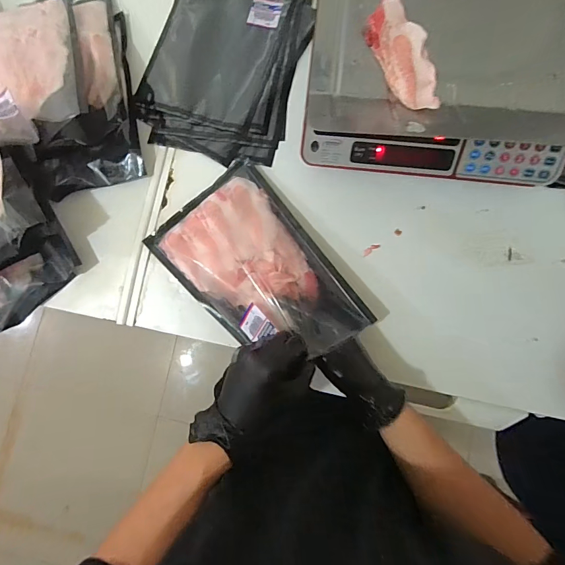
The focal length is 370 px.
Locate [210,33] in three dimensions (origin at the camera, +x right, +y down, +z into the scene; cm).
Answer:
(-12.2, -41.4, 56.7)

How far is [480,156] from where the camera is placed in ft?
1.65

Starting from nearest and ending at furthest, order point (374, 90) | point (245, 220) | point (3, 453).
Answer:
point (374, 90) → point (245, 220) → point (3, 453)

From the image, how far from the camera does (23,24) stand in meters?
0.48

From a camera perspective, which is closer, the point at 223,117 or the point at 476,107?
the point at 476,107

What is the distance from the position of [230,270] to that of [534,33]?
0.50 m

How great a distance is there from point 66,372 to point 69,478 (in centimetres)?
46.3

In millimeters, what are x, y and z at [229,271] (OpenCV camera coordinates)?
(-78, -17, 508)

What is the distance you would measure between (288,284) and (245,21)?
441mm

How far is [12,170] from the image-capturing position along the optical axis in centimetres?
44.6

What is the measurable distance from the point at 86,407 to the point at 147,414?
29.3 centimetres

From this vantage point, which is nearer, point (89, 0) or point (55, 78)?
point (55, 78)

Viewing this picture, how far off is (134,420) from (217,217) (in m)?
1.70

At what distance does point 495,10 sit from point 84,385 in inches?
77.75

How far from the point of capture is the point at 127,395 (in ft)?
6.12

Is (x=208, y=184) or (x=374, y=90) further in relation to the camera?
(x=208, y=184)

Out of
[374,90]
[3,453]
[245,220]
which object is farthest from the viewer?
[3,453]

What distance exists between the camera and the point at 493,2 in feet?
1.60

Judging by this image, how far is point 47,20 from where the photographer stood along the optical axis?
48.5 cm

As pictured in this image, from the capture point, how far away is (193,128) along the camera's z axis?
0.55m

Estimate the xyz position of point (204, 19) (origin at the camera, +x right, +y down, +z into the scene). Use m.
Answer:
(-0.134, -0.441, 0.568)

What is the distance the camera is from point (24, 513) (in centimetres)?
156.2

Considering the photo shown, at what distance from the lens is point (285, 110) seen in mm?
562
